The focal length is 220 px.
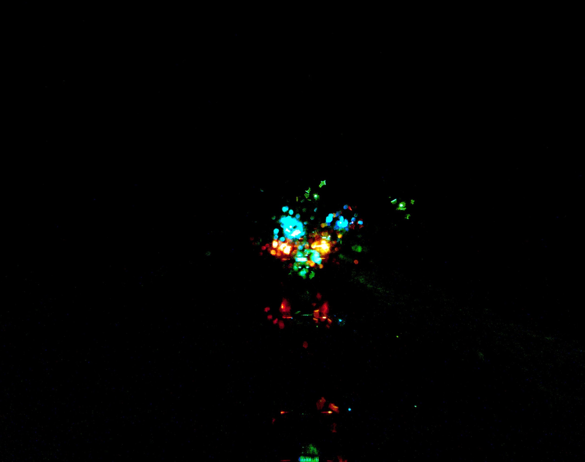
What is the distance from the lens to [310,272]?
7.89 meters

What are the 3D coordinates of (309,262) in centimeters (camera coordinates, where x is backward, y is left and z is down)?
(-731, -43, 109)

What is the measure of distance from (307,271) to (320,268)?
0.43 m

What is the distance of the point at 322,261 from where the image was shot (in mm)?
7358

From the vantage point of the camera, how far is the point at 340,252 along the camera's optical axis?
14847mm

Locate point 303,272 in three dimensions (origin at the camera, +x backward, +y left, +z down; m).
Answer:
(-7.27, -0.22, 1.39)

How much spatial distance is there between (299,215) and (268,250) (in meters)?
30.0

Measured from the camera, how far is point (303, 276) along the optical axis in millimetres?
7251

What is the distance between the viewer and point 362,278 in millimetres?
6676

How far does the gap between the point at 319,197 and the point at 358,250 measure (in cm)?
3566

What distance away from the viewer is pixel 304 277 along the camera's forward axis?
7242mm

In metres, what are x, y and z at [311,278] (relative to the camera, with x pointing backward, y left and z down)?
(-7.25, -0.48, 1.59)

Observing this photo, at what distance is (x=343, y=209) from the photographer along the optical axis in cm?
2535

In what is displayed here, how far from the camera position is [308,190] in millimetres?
49584

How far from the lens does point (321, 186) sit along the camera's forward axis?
5023 cm

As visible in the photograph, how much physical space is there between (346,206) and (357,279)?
64.0ft
